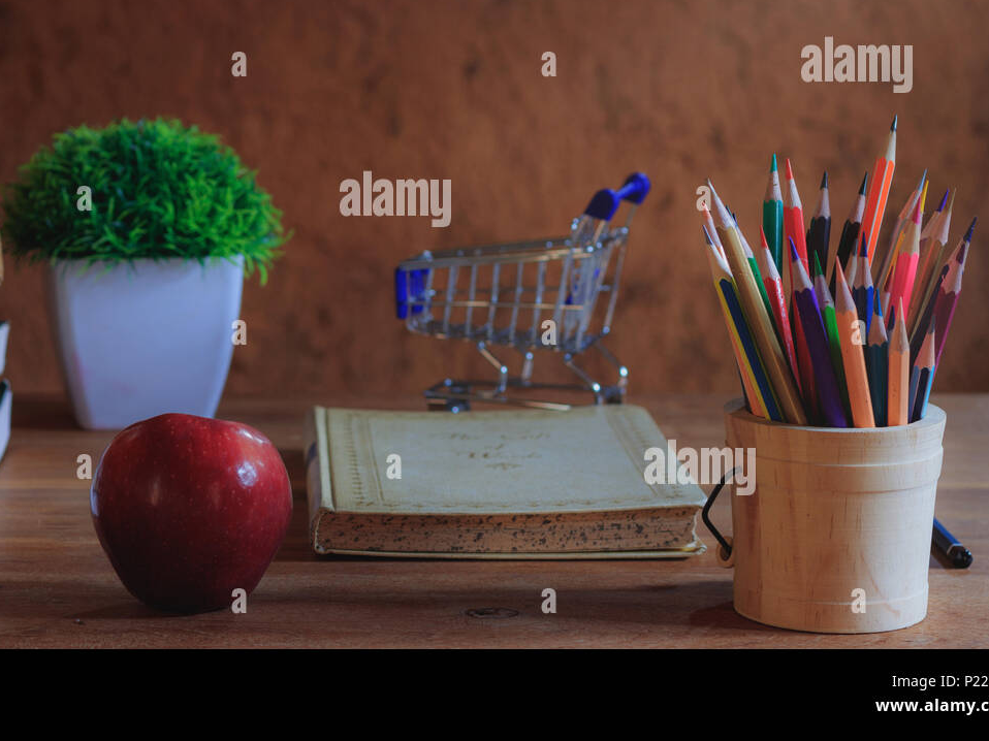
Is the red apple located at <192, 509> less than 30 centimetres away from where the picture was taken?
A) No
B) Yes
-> A
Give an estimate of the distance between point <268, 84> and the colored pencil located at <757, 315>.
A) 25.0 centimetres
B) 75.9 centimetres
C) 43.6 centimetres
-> B
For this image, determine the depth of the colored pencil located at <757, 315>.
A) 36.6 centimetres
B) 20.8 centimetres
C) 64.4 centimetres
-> C
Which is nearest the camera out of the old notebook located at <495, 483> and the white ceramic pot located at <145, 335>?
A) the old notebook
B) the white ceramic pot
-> A
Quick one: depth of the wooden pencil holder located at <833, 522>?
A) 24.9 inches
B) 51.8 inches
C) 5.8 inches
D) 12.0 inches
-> A
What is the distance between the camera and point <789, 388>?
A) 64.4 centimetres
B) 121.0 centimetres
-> A
